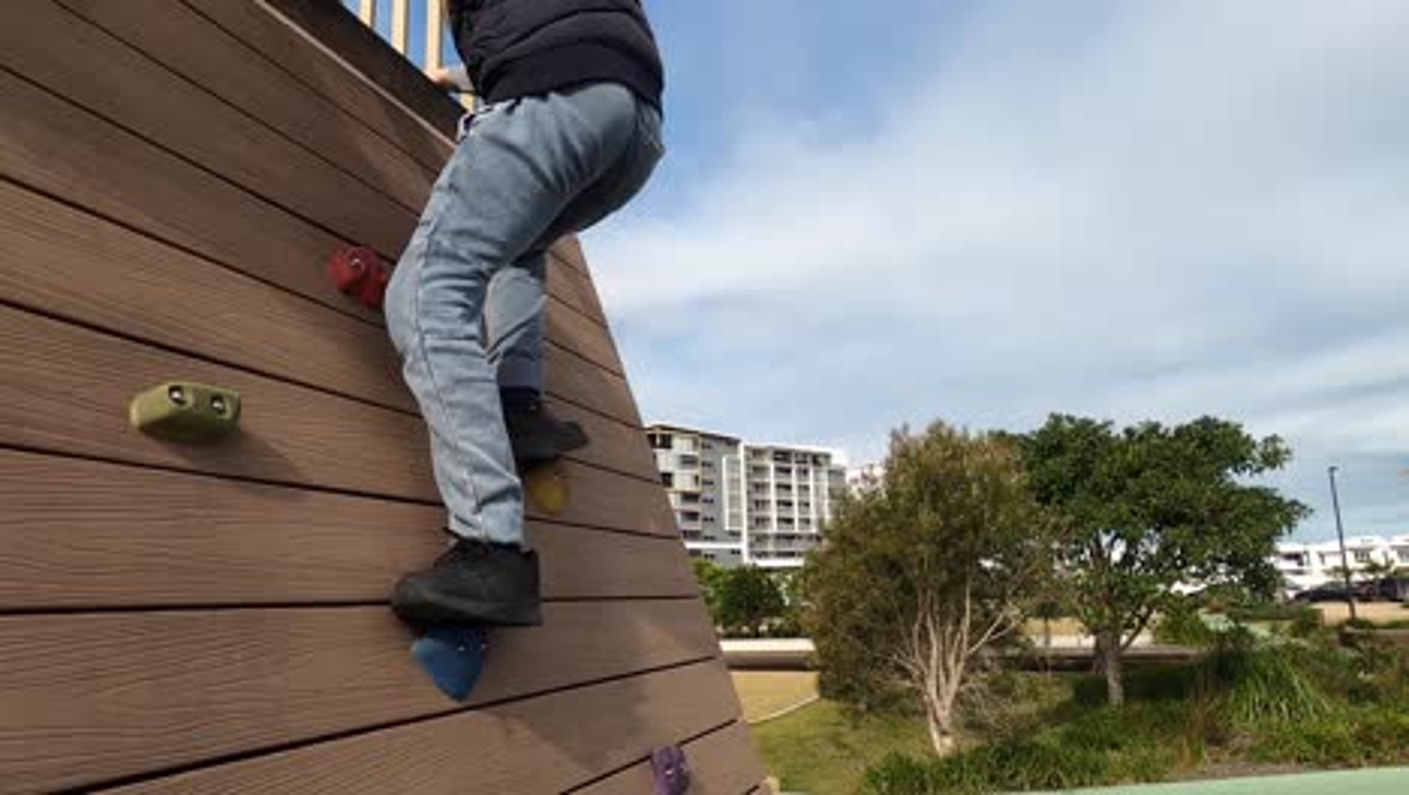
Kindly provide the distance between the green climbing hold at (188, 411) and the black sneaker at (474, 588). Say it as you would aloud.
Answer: Fifty-one centimetres.
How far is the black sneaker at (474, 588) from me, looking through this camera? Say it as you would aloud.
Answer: Two hundred thirty-six centimetres.
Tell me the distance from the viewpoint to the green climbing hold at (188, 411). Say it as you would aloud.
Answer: Two hundred sixteen centimetres.
